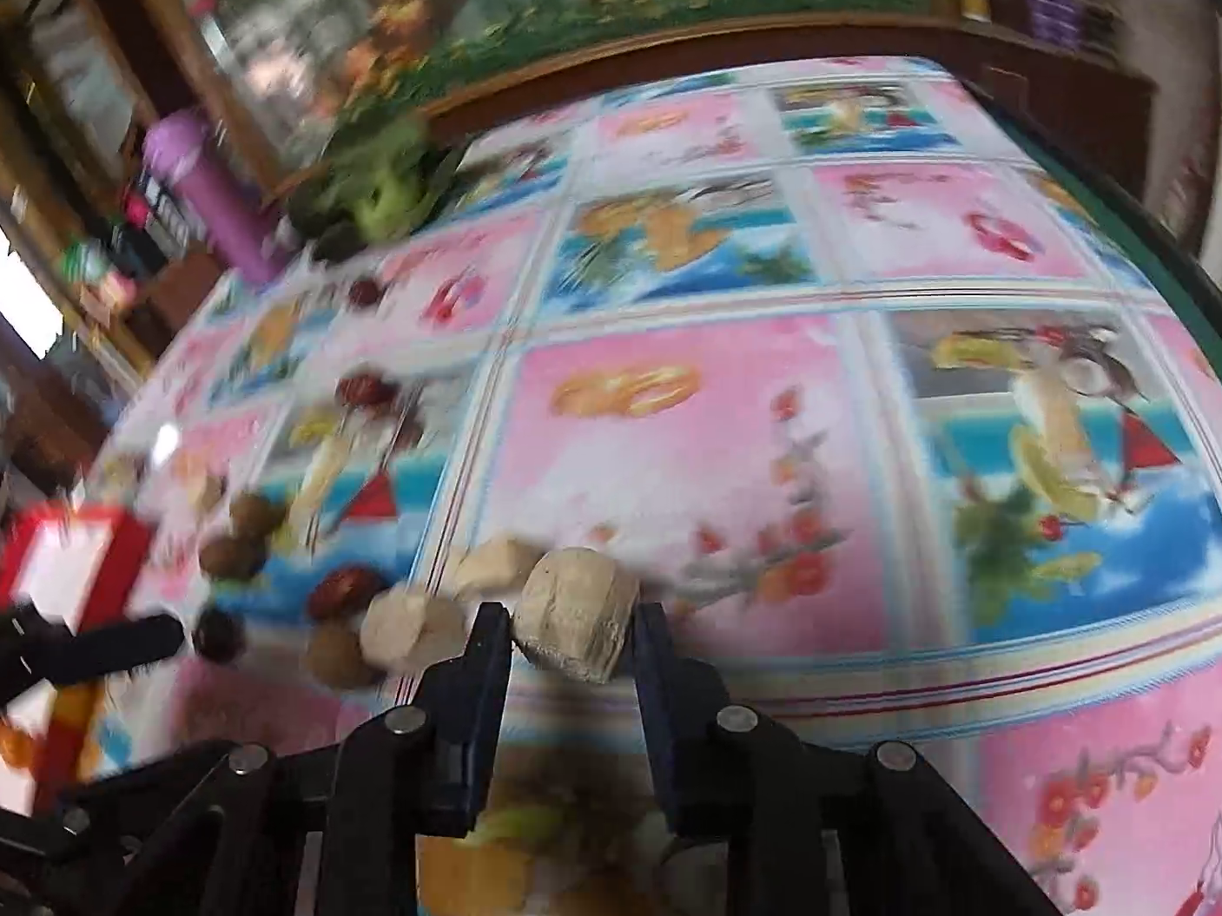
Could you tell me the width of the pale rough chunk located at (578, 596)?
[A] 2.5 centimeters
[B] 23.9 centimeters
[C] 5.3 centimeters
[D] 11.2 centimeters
A
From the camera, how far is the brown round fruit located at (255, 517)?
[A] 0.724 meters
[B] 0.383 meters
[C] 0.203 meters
C
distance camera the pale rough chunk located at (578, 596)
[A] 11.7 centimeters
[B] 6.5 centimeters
A
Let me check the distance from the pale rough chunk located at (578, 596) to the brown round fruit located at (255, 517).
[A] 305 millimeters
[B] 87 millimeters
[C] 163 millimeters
C
